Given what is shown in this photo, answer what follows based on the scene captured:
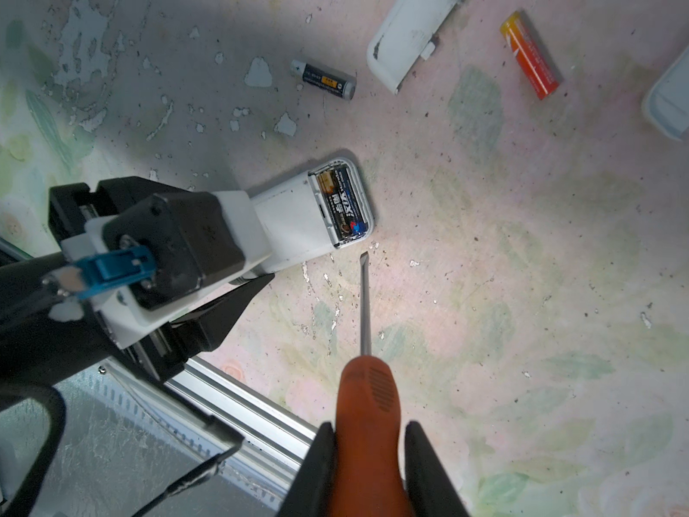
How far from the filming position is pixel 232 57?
21.5cm

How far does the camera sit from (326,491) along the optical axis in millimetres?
70

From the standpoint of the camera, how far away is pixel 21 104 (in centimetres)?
28.8

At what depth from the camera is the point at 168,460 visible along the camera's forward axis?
36.5cm

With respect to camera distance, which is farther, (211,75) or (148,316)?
(211,75)

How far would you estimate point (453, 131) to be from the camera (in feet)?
0.592

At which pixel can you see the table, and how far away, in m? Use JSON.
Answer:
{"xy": [528, 291], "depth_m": 0.189}

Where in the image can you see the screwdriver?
(366,393)

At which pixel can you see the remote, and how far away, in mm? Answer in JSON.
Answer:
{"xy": [295, 218], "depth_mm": 211}

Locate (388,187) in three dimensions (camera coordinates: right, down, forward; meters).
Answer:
(0.032, -0.045, 0.202)

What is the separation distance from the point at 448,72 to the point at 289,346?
229mm

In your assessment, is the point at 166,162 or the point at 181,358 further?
the point at 166,162

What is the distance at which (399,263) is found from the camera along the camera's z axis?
0.213 m

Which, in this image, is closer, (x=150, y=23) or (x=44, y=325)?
(x=44, y=325)

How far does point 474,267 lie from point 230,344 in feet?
0.754

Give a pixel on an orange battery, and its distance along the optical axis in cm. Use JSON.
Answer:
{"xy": [530, 57], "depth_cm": 15.3}

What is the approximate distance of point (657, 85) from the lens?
0.143m

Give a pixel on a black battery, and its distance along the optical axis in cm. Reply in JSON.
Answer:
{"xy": [323, 80], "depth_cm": 18.9}

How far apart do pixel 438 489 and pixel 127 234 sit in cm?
11.6

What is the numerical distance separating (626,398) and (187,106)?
0.376m

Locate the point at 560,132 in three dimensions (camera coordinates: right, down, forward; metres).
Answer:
(0.126, -0.068, 0.163)

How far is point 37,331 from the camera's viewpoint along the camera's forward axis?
0.135 metres
